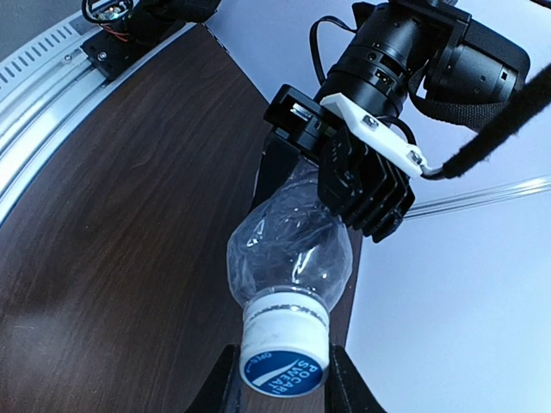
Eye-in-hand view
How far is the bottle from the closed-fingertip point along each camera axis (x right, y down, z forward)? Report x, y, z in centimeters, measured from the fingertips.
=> (0.2, -3.6, 2.1)
